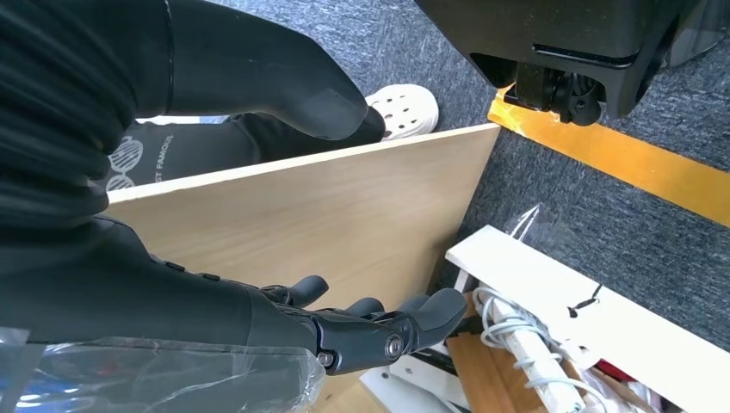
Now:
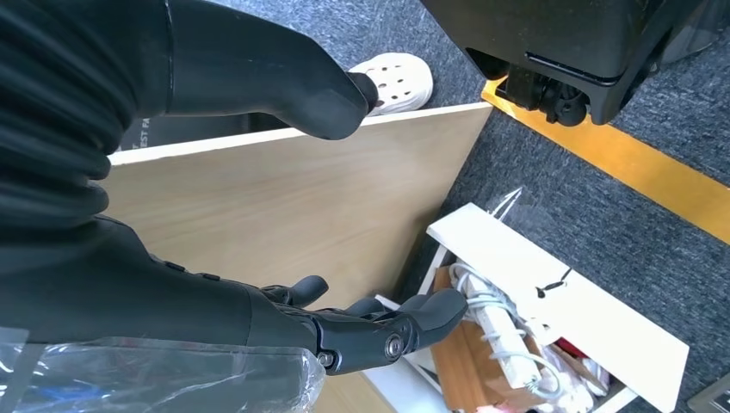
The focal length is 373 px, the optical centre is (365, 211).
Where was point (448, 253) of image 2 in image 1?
[469, 278]
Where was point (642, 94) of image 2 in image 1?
[652, 99]
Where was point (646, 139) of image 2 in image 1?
[663, 144]
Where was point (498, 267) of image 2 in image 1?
[524, 288]
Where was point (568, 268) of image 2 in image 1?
[598, 285]
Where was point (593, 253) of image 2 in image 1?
[623, 267]
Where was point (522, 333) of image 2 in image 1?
[557, 357]
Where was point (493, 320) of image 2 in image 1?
[525, 345]
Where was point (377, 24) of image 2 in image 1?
[379, 59]
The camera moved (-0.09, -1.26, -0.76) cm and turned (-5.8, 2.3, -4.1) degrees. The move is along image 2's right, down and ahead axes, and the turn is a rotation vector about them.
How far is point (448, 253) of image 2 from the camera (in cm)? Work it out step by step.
In image 1: (469, 278)
Lens distortion: small
Without the rotation = (469, 278) rotated by (5.8, -2.3, 4.1) degrees = (448, 246)
Disparity in y = 246 - 253 = -7 px, too small to triangulate
Depth ≈ 58.7 cm
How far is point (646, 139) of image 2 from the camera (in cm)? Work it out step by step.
In image 1: (663, 144)
Lens distortion: small
Without the rotation = (663, 144) rotated by (5.8, -2.3, 4.1) degrees = (650, 128)
Disparity in y = 128 - 139 = -11 px
Pixels from centre = 128 - 211 = -83 px
Depth = (focal length · move down - pixels from centre · move ahead) / disparity = (373 · (-1.26) - (-83) · (-0.76)) / (-11) = (-469.98 - 63.08) / (-11) = -533.06 / (-11) = 48.5 cm
